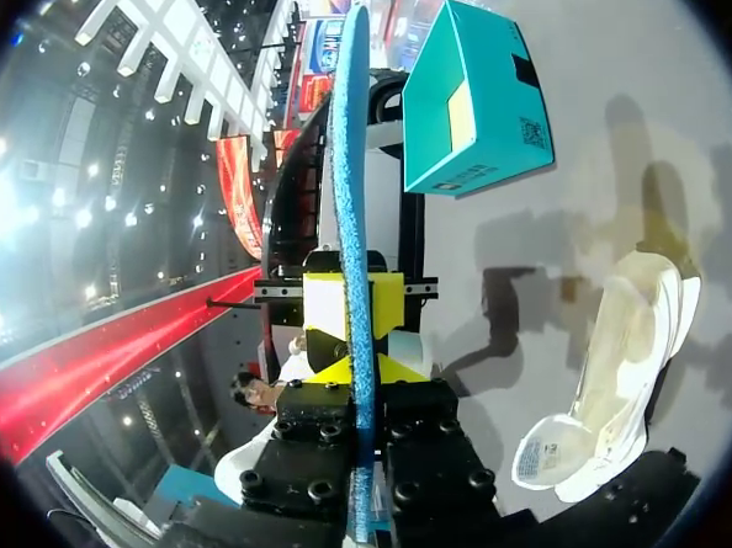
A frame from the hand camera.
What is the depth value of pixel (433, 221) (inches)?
About 32.3 inches.

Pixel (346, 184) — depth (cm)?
About 7.3 centimetres.

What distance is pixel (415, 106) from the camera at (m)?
About 0.589 metres.

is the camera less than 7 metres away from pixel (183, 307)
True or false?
True.

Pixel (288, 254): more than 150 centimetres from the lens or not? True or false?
True.

